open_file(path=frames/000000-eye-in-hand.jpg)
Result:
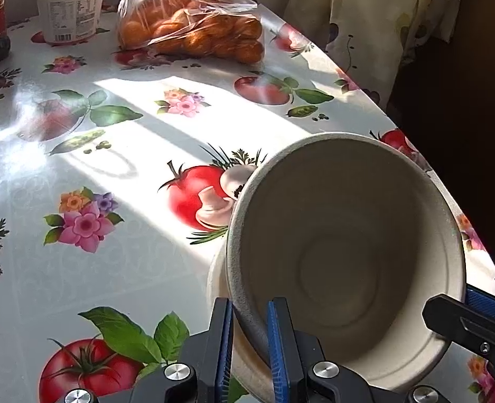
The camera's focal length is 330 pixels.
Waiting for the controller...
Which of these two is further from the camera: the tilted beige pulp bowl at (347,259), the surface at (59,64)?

The surface at (59,64).

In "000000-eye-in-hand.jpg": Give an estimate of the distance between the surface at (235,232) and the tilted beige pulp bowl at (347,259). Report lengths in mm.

About 83 millimetres.

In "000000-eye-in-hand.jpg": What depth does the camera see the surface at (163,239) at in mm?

About 219 millimetres.

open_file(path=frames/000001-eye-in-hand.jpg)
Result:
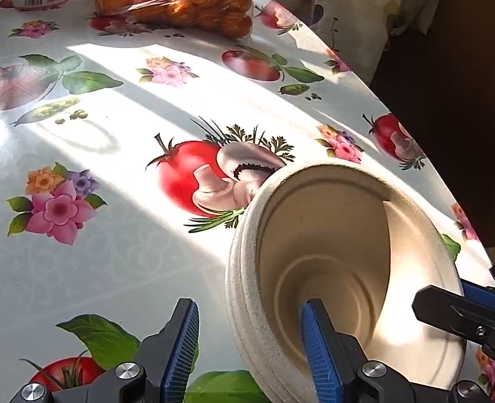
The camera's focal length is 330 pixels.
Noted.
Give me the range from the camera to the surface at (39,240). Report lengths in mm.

About 146 millimetres.

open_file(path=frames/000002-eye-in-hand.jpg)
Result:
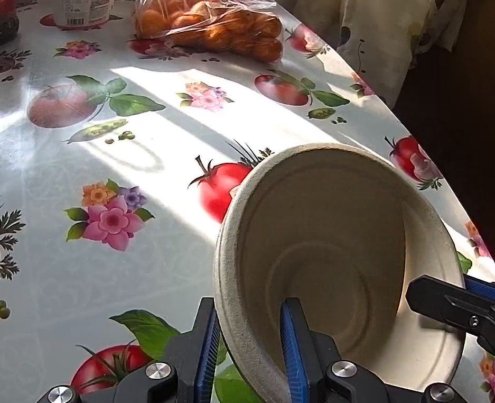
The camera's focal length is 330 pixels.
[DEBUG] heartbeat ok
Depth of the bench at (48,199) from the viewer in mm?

About 195 millimetres.

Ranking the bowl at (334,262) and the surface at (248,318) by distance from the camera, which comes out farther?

The bowl at (334,262).

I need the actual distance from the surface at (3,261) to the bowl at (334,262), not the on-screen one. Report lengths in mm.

About 199 millimetres.

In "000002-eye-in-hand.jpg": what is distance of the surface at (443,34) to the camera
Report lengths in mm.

About 780 millimetres.

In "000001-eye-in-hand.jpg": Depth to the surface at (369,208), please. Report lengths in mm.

About 172 millimetres.

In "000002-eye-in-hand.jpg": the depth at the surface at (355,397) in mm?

About 64 millimetres.

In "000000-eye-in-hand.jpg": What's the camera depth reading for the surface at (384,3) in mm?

About 481 millimetres.

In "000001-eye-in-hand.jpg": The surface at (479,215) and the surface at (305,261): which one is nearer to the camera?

The surface at (305,261).

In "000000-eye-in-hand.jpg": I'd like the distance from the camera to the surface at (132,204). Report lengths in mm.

About 231 millimetres.

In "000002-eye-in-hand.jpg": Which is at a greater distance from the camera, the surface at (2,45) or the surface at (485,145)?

The surface at (485,145).

